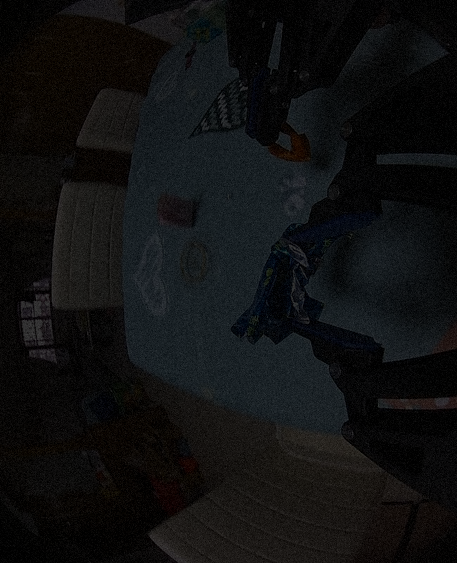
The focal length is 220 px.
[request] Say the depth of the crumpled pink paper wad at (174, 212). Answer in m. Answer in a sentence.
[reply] Seen from the camera, the crumpled pink paper wad at (174, 212) lies at a depth of 0.277m.
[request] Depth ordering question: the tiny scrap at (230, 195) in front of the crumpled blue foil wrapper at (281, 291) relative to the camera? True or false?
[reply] false
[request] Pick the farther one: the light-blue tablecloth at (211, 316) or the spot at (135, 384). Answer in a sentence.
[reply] As for the light-blue tablecloth at (211, 316) and the spot at (135, 384), the farther away is the spot at (135, 384).
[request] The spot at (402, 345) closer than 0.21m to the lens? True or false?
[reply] true
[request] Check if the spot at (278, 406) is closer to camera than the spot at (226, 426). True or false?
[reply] true
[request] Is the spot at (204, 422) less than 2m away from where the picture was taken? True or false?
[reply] true
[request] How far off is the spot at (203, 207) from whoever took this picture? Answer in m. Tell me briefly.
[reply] The spot at (203, 207) is at a depth of 0.301m.
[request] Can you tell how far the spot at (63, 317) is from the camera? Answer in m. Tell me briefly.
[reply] The spot at (63, 317) lies at roughly 4.122m from the camera.
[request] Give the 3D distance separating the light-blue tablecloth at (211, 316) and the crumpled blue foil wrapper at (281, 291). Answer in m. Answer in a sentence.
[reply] A string stretched from the light-blue tablecloth at (211, 316) to the crumpled blue foil wrapper at (281, 291) would measure 0.188m.
